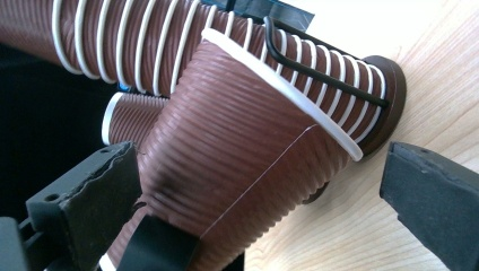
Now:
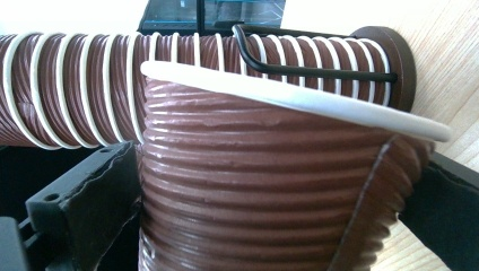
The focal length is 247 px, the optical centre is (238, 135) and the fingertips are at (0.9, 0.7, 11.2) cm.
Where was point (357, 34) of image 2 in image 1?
[368, 60]
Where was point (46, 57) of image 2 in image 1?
out of view
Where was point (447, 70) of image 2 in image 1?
[428, 110]
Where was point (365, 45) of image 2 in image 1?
[371, 70]
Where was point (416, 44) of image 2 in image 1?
[412, 82]
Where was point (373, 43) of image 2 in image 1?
[378, 71]
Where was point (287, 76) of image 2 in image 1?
[299, 72]
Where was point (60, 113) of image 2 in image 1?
[95, 42]
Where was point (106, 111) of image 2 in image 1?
[135, 53]
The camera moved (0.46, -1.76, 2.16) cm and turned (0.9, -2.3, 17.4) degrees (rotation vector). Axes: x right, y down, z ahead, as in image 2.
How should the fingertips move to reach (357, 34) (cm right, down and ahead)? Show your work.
Match in image 1: (368, 60)
Lens distortion: small
Corrected for the turn = (368, 60) rotated by (-0.9, 2.3, -17.4) degrees = (351, 25)
Shift in y = 25 - 34 = -9 px, too small to triangulate
Estimated depth ≈ 21.9 cm
Right of the camera = (x - centre x) × depth / focal length = (357 - 238) × 21.9 / 247 = 10.6 cm
Down from the camera = (y - centre y) × depth / focal length = (34 - 135) × 21.9 / 247 = -9.0 cm
Offset = (right, down, depth) - fingertips = (10.6, -9.0, 21.9) - (0.9, 0.7, 11.2) = (9.7, -9.7, 10.7) cm
Would closing now pinch that exact spot? no
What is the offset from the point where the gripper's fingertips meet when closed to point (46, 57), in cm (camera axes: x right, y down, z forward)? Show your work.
Match in image 1: out of view, so can't triangulate
Estimated depth ≈ 15.3 cm
Right of the camera ≈ -12.1 cm
Down from the camera ≈ -4.9 cm
Offset = (right, down, depth) - fingertips = (-12.1, -4.9, 15.3) - (0.9, 0.7, 11.2) = (-13.0, -5.6, 4.1) cm
Would closing now pinch that exact spot? no
